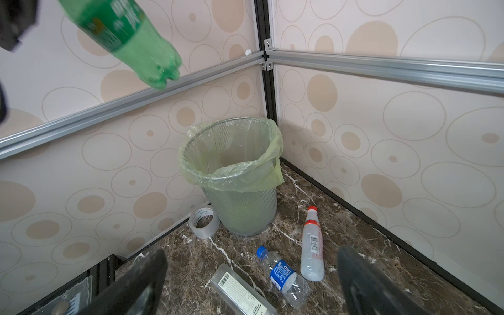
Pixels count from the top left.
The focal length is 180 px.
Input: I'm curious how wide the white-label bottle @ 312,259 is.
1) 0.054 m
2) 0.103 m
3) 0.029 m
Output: 1
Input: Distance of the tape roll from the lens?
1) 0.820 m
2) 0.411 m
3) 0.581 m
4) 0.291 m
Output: 3
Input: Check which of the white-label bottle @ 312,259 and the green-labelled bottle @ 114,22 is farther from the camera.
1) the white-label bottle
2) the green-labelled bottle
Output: 1
